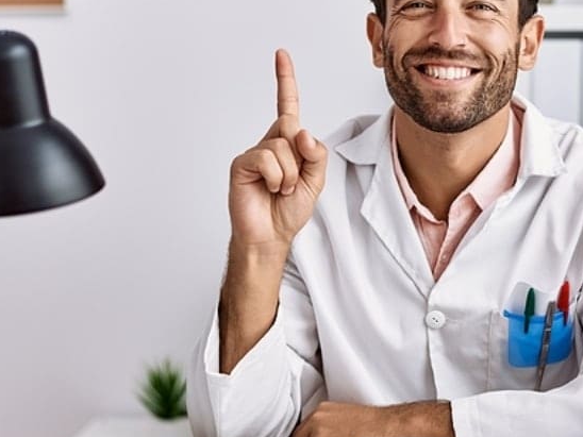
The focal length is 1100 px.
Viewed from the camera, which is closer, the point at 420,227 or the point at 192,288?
the point at 420,227

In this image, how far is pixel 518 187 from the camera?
4.97 feet

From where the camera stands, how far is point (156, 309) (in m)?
2.47

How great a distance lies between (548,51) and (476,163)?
0.49m

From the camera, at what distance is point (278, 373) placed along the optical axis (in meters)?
1.38

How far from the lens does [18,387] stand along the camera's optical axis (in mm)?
2548

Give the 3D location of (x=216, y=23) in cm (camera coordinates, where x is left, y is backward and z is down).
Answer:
(16, -235, -41)

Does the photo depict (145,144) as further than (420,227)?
Yes

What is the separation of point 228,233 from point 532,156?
100cm

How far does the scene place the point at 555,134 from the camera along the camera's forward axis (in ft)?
5.30

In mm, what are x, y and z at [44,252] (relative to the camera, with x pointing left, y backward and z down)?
(546, -2484, 75)

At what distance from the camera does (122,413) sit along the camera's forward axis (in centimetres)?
253

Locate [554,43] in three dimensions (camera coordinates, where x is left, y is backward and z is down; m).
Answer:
(-0.48, -1.99, -0.32)

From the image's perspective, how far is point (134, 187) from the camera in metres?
2.43

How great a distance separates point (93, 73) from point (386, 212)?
1062 mm

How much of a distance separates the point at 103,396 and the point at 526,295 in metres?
1.33

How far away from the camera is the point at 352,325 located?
1531mm

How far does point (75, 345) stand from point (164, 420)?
1.03ft

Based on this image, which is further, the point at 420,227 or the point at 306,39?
the point at 306,39

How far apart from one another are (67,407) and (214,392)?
1.27 m

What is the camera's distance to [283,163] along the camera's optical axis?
133cm
